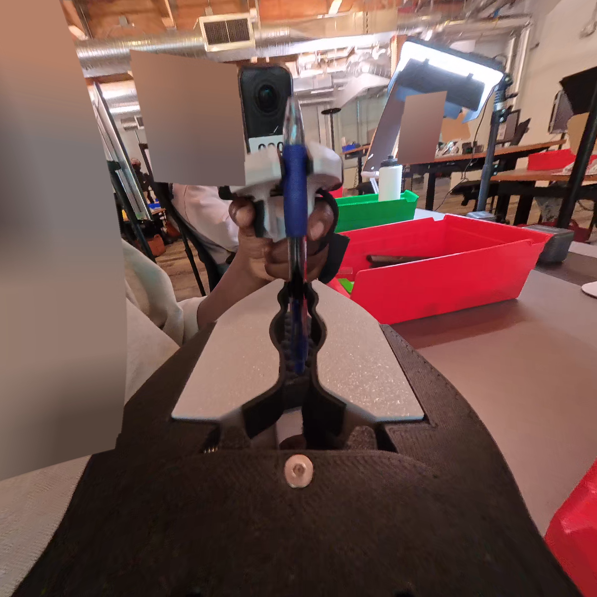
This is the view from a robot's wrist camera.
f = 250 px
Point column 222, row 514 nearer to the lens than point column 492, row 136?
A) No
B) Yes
B
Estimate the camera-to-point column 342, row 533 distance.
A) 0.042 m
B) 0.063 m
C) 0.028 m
A
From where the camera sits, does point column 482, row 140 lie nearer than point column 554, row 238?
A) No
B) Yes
A
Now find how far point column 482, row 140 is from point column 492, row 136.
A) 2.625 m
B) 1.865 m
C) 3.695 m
C
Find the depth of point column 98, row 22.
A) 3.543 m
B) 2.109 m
A
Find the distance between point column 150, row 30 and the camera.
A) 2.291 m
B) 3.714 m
B
